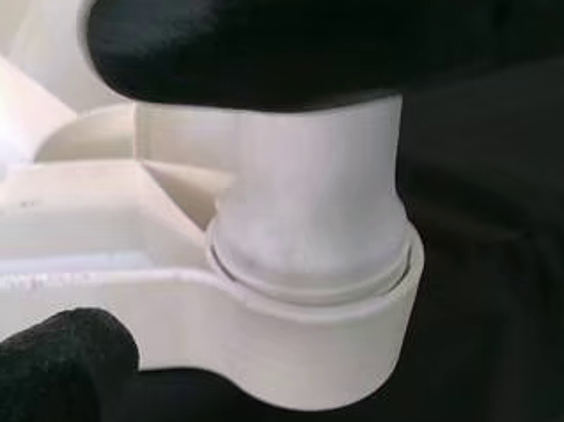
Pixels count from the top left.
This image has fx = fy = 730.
[request] distance camera the point at (222, 376)
[reply] 23.0 centimeters
[request] Would the point at (454, 394) be farther from the viewpoint than the point at (414, 268)? Write 1 for yes and 0 for no.
[reply] 1
[request] Find the distance between the point at (274, 245) and the camera.
[reply] 19.7 centimeters
